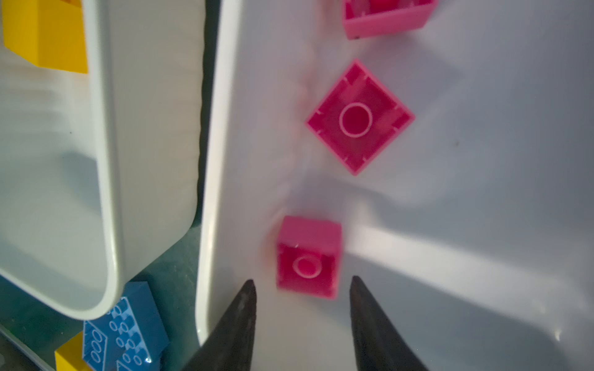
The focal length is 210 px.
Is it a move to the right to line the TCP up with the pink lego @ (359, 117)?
Yes
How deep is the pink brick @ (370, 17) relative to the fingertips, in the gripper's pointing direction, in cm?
2.9 cm
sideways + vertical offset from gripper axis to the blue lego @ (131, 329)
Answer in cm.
Left by 14.8 cm and down by 11.4 cm
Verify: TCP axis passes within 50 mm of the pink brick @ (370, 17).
No
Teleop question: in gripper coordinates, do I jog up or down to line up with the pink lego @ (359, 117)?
Up
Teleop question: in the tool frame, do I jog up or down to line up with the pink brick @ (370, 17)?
Up
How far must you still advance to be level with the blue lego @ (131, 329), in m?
0.046 m
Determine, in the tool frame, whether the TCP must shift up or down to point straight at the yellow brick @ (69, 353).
Down
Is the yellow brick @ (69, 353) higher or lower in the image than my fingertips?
Lower
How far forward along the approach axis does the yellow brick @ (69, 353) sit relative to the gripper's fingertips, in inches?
2.3 in
